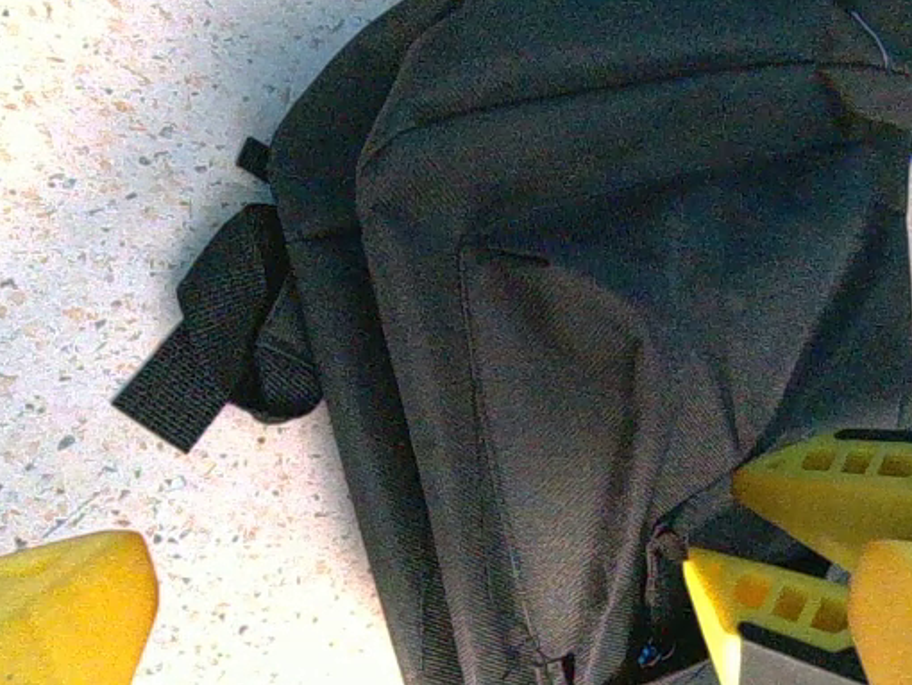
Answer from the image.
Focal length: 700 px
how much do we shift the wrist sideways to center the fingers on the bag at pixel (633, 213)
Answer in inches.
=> To be in line with the bag at pixel (633, 213), the fingertips should slide 1.6 inches right.
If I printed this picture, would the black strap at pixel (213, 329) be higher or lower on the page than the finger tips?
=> In the picture, the black strap at pixel (213, 329) appears higher than the finger tips.
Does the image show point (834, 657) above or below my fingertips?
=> In the image, point (834, 657) is below the fingertips.
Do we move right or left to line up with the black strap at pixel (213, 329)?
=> Aligning the TCP with the black strap at pixel (213, 329) requires a shift to the left.
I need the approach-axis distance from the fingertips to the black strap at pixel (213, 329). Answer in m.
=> Ignoring sideways offset, the black strap at pixel (213, 329) is ahead of the fingertips along the approach axis by 0.105 metres.
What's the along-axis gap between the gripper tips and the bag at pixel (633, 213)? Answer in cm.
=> The axial distance from the jaws to the bag at pixel (633, 213) is 14.6 centimetres.
